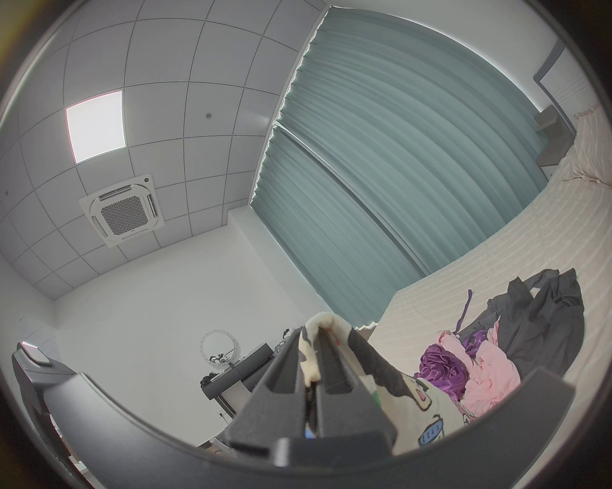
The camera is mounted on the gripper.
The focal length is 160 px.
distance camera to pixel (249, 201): 10 ft
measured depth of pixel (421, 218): 4 ft
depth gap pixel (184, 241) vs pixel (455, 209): 5 ft
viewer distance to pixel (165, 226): 7 ft
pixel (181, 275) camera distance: 7 ft
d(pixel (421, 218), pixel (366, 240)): 2 ft
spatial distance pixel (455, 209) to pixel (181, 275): 11 ft
